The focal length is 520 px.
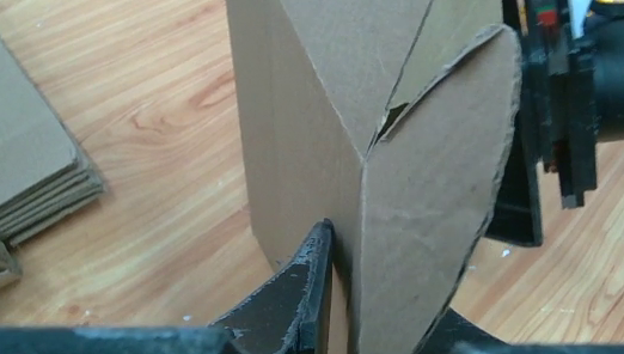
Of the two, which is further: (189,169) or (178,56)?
(178,56)

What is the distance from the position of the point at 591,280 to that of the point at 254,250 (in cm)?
21.1

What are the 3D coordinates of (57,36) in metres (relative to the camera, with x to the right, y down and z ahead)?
(-0.190, -0.106, 0.402)

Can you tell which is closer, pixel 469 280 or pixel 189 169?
pixel 469 280

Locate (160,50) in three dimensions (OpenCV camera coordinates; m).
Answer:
(-0.114, -0.096, 0.402)

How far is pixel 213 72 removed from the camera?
393mm

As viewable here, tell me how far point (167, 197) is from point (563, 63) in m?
0.237

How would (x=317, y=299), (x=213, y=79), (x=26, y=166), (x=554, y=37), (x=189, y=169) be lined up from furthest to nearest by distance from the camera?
(x=213, y=79) → (x=189, y=169) → (x=26, y=166) → (x=554, y=37) → (x=317, y=299)

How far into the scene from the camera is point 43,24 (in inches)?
16.08

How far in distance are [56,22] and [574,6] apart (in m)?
0.376

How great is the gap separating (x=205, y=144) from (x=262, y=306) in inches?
10.81

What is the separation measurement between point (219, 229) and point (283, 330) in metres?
0.243

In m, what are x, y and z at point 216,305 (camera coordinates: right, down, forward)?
(-0.051, 0.070, 0.286)

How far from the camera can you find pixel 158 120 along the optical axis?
0.361 m

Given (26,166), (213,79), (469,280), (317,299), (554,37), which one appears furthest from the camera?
(213,79)

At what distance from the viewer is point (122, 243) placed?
305mm

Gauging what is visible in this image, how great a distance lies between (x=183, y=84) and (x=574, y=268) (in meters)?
0.296

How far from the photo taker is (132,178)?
331 mm

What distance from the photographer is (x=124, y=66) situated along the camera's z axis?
38.9 centimetres

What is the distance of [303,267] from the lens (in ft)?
0.353

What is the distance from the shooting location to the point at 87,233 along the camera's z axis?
0.306 metres

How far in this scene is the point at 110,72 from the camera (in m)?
0.385

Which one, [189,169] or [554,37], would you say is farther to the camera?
[189,169]
